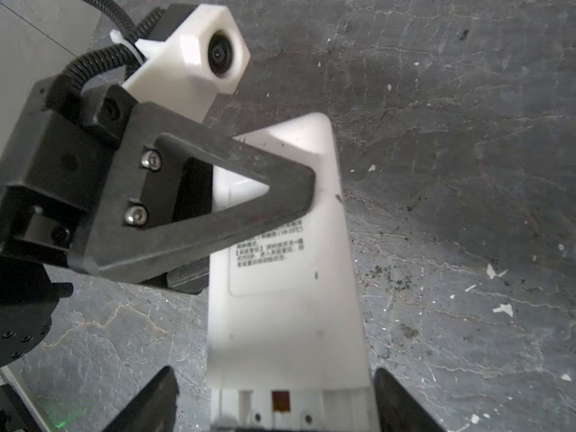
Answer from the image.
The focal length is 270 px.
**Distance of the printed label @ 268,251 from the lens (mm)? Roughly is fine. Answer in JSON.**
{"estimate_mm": 92}

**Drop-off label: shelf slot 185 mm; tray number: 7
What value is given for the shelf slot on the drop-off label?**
185 mm

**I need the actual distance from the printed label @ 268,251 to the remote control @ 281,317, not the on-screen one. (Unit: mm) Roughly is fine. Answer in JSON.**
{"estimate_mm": 21}

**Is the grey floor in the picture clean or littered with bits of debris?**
Littered with bits of debris

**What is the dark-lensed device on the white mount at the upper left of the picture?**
A small camera

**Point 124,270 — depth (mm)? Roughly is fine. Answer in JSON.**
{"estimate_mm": 91}

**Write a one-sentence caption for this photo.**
A black robot gripper reaches over a white plastic device with printed text, above a cracked grey floor.

